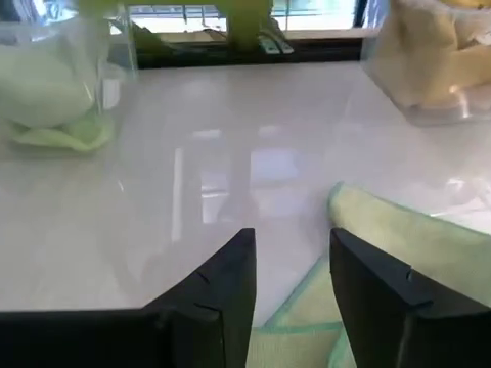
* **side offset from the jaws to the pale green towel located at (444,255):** 13.4 cm to the right
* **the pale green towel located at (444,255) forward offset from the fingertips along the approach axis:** 13.4 cm
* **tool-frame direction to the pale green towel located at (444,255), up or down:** down
